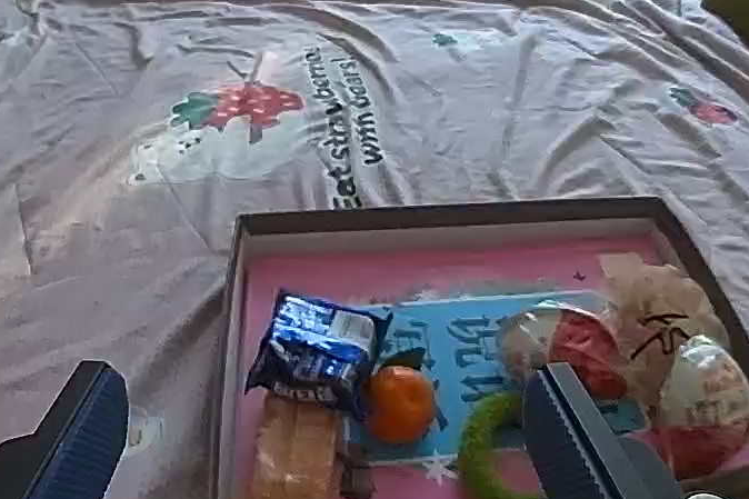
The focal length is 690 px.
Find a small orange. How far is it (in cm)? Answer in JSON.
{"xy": [401, 403], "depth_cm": 33.3}
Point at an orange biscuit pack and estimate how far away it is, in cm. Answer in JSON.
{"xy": [293, 459], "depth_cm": 30.7}
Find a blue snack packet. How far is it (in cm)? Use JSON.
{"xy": [316, 353], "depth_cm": 32.5}
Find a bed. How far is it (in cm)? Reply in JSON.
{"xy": [455, 53], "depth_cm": 69.3}
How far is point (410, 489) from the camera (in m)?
0.319
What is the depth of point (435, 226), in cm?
46.2
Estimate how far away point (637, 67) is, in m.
0.666
